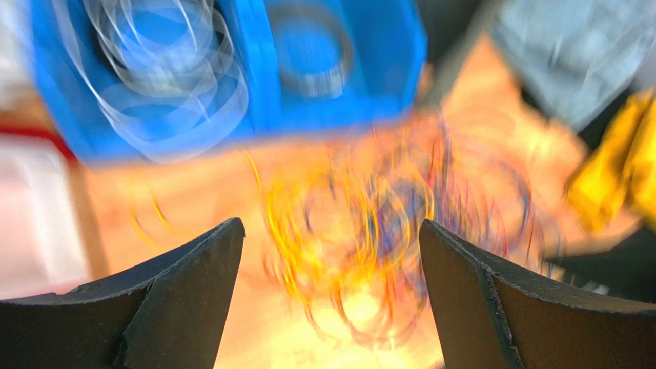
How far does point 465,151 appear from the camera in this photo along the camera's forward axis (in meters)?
0.421

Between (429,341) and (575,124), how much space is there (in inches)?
14.43

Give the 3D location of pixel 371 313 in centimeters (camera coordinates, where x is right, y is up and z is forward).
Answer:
(4.0, -12.9, 34.2)

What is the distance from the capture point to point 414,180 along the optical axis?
1.276ft

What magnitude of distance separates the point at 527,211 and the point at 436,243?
1.199 feet

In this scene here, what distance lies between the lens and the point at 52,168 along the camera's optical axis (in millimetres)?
268

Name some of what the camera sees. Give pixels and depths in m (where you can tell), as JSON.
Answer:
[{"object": "blue bin", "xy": [251, 75], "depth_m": 0.265}, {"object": "cables", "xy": [369, 223]}]

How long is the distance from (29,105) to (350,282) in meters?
0.347

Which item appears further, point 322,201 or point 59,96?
point 322,201

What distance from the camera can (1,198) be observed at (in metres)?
0.248

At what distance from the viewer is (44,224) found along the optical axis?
0.845 feet

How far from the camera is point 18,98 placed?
29.9cm

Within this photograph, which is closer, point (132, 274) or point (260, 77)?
point (132, 274)

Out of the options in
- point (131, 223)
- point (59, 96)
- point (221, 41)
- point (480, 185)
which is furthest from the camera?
point (480, 185)

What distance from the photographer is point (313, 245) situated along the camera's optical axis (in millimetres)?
343

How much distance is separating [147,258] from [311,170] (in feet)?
0.583

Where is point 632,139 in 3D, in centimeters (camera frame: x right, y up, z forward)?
(41.5, 6.7, 45.6)

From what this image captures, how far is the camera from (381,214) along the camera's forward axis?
0.368 metres
